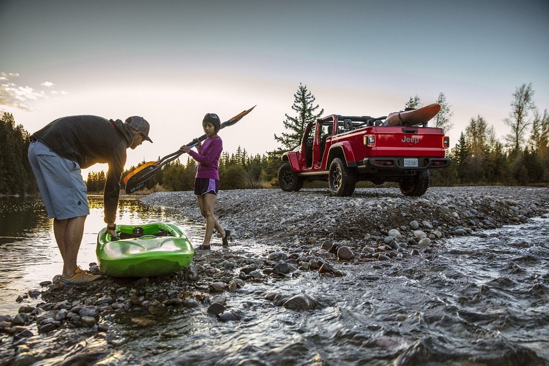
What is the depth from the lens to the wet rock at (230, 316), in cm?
266.4
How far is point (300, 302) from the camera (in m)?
2.870
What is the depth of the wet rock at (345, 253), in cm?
460.9
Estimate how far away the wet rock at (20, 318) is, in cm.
256.0
